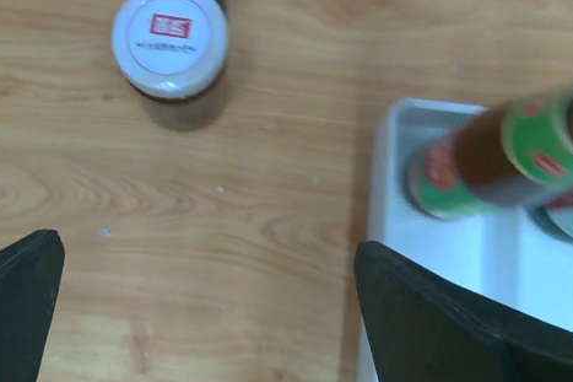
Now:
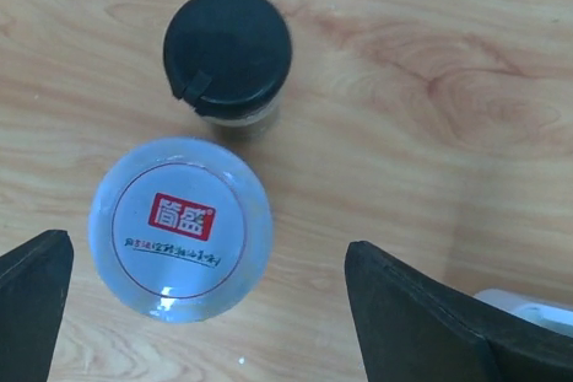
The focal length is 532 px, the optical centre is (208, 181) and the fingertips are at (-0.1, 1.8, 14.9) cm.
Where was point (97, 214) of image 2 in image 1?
[118, 30]
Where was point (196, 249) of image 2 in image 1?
[181, 44]
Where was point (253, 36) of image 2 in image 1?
out of view
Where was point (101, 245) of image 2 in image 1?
[121, 48]
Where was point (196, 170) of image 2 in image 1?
out of view
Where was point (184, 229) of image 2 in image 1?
[172, 33]
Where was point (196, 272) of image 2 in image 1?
[182, 57]
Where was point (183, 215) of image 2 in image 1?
[171, 25]
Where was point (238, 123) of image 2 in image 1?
out of view
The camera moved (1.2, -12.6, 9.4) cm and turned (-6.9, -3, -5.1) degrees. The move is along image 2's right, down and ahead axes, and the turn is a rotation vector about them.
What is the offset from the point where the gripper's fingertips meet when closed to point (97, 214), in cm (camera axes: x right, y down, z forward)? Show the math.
Same point in image 1: (118, 30)
Lens distortion: small
With the camera's turn undone = (118, 30) rotated by (6.9, 3, 5.1) degrees = (160, -47)
Parallax in y = -47 - 214 = -261 px
Pixels from centre = -47 - 181 = -228 px
Depth = (focal length × move down - pixels from centre × move ahead) / parallax = (532 × (-12.6) - (-228) × 9.4) / (-261) = (-6703.2 - (-2143.2)) / (-261) = -4560 / (-261) = 17.5 cm
Right of the camera = (x - centre x) × depth / focal length = (97 - 208) × 17.5 / 532 = -3.7 cm
Down from the camera = (y - centre y) × depth / focal length = (214 - 181) × 17.5 / 532 = 1.1 cm
Offset = (right, down, depth) - fingertips = (-3.7, 1.1, 17.5) - (-0.1, 1.8, 14.9) = (-3.6, -0.7, 2.6) cm
Between the fingers? no
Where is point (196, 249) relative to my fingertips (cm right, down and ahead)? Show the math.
Same point in image 1: (181, 44)
Lens distortion: small
With the camera's turn undone = (181, 44) rotated by (6.9, 3, 5.1) degrees = (224, -27)
Parallax in y = -27 - 249 = -276 px
Pixels from centre = -27 - 181 = -208 px
Depth = (focal length × move down - pixels from centre × move ahead) / parallax = (532 × (-12.6) - (-208) × 9.4) / (-276) = (-6703.2 - (-1955.2)) / (-276) = -4748 / (-276) = 17.2 cm
Right of the camera = (x - centre x) × depth / focal length = (196 - 208) × 17.2 / 532 = -0.4 cm
Down from the camera = (y - centre y) × depth / focal length = (249 - 181) × 17.2 / 532 = 2.2 cm
Offset = (right, down, depth) - fingertips = (-0.4, 2.2, 17.2) - (-0.1, 1.8, 14.9) = (-0.3, 0.4, 2.3) cm
Between the fingers? no
